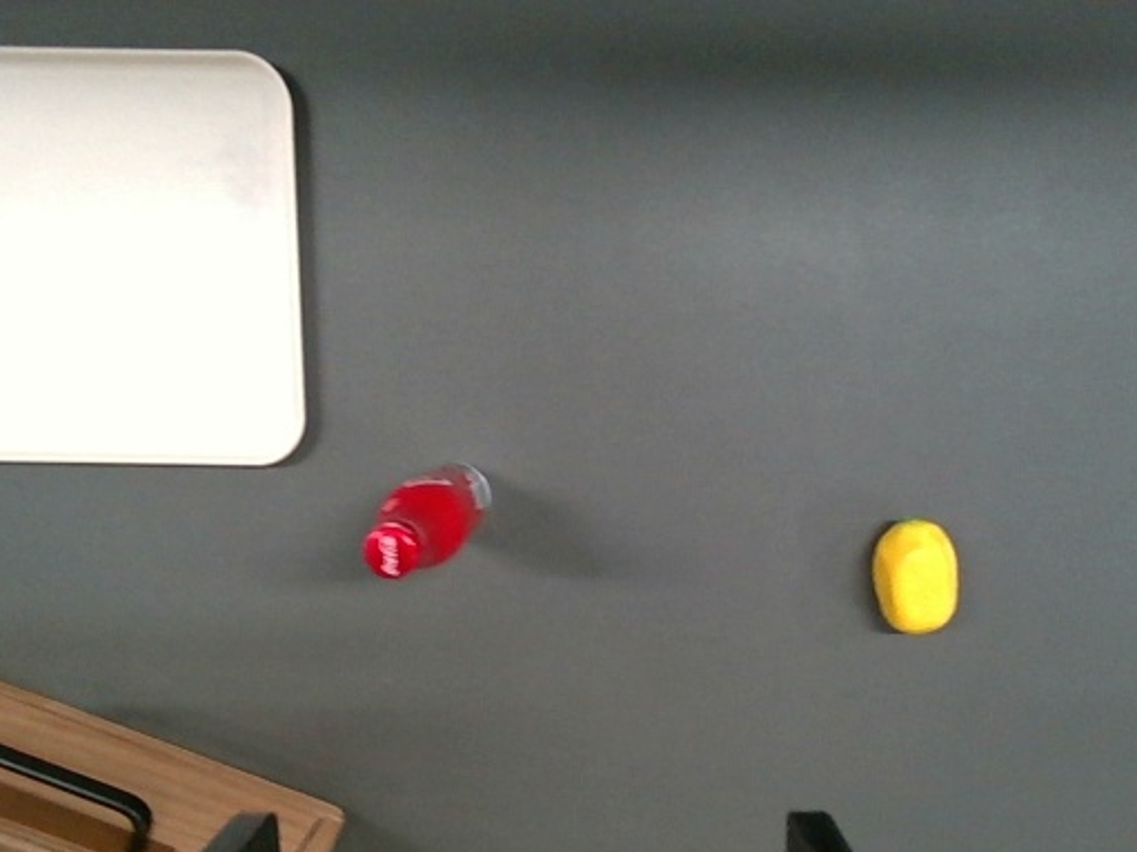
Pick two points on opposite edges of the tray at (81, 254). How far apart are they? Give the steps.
Physical size ~ 27.1 cm
Opposite edges: (82, 50), (82, 463)
Apparent size = 463 - 50 = 413 px
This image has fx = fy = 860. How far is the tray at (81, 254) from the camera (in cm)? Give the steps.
Distance = focal length * physical size / apparent size = 860 * 27.1 / 413 = 56.4 cm
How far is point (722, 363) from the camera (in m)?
0.586
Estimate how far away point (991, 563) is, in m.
0.611
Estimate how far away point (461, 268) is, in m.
0.575
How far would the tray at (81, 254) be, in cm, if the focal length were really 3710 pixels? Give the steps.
Distance = focal length * physical size / apparent size = 3710 * 27.1 / 413 = 243.4 cm
